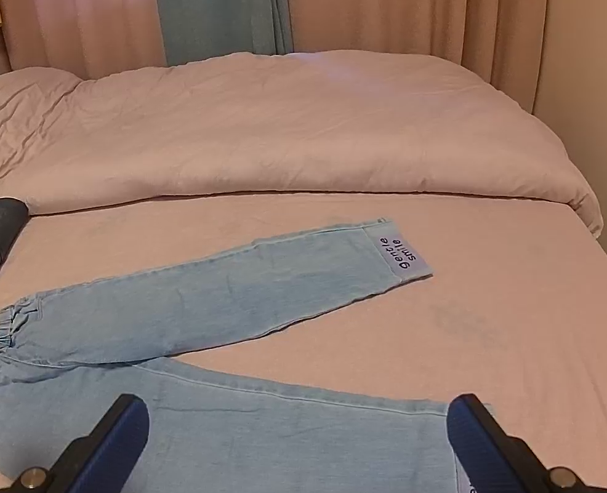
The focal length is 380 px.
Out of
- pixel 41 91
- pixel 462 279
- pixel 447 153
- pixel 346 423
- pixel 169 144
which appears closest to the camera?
pixel 346 423

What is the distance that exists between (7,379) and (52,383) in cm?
6.0

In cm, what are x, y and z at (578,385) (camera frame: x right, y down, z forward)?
(17.1, 8.0, 18.1)

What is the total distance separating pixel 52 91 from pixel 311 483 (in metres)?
0.922

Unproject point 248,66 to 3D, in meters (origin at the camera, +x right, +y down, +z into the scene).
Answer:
(-0.098, -0.329, 0.641)

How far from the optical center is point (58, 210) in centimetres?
45.2

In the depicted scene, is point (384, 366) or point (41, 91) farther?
point (41, 91)

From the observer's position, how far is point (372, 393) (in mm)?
204

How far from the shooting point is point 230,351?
24.2 centimetres

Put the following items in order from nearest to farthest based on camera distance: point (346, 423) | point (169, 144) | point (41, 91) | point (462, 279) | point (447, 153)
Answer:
point (346, 423) → point (462, 279) → point (447, 153) → point (169, 144) → point (41, 91)

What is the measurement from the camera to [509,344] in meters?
0.212

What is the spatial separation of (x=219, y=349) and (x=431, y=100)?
0.388 meters

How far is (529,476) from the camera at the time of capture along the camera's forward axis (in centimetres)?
6.1

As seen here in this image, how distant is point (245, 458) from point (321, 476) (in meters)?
0.043

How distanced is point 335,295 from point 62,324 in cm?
23.9

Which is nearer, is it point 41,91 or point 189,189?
point 189,189

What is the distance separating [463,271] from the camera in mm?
266

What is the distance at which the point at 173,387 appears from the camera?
0.743 ft

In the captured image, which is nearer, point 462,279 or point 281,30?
point 462,279

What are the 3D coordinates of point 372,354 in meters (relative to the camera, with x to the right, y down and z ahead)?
(0.042, 0.065, 0.225)

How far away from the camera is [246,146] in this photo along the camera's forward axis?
15.49 inches

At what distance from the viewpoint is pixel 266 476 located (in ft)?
0.570

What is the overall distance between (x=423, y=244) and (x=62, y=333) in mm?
312
